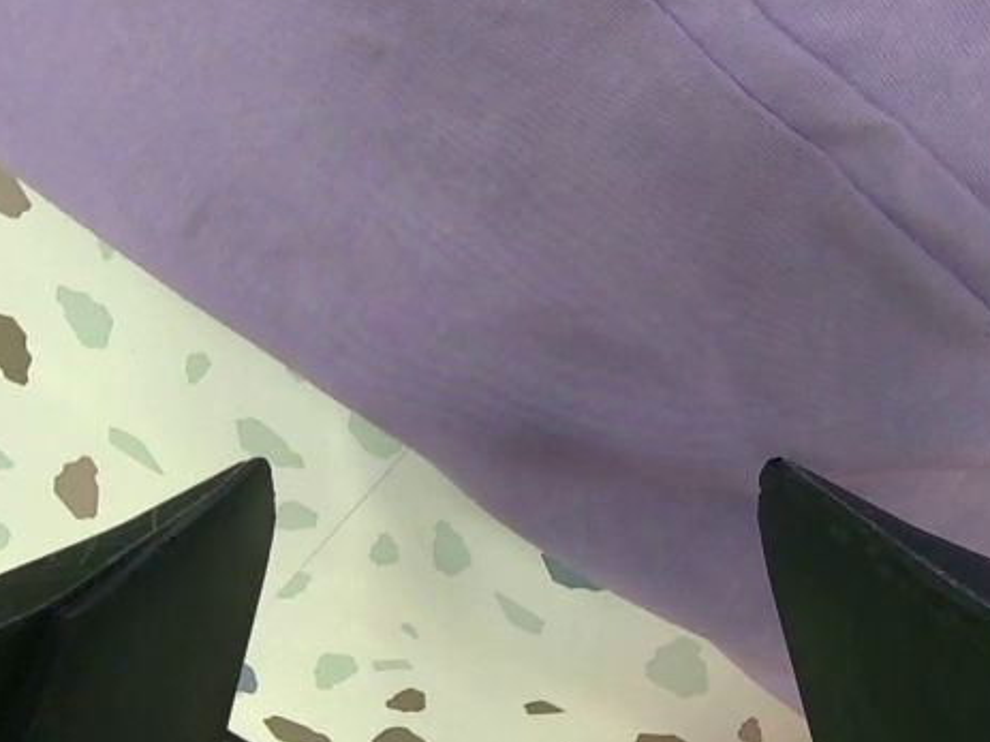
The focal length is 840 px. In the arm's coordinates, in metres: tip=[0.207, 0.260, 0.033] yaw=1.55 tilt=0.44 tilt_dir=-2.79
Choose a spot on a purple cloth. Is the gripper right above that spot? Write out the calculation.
Purple cloth: at (644, 174)
Going straight down, the gripper lands at: (535, 410)
Gap right in the picture: about 0.019 m
Gap up in the picture: about 0.049 m
Picture right, in the arm's axes = (cos(yaw), sin(yaw)) = (cos(1.55), sin(1.55)) = (0.021, 1.000)
Picture up, in the arm's axes = (-sin(yaw), cos(yaw)) = (-1.000, 0.021)
Move = gap right * picture right + gap up * picture up = 0.019 * (0.021, 1.000) + 0.049 * (-1.000, 0.021) = (-0.049, 0.020) m
Goal = tip + move = (0.207, 0.260) + (-0.049, 0.020) = (0.158, 0.280) m
Distance to move = sqrt((-0.049)^2 + 0.020^2) = 0.053 m
Lined up (within 0.02 m)? 0.053 >= 0.02, so no
